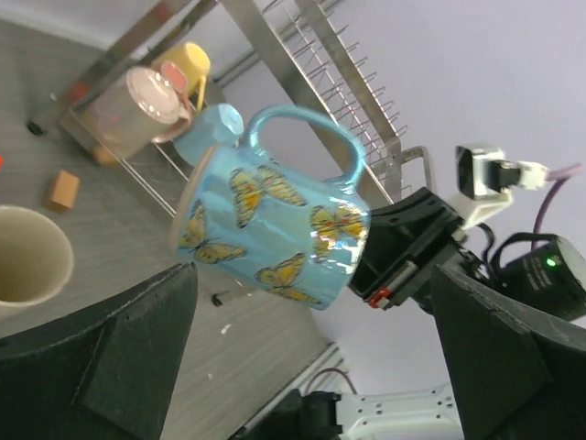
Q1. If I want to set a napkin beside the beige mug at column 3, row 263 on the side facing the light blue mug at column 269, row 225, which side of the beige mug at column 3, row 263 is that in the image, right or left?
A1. right

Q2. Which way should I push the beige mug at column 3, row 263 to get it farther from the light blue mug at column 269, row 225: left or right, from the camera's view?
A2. left

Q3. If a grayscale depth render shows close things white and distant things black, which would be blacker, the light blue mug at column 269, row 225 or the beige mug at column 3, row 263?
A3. the beige mug

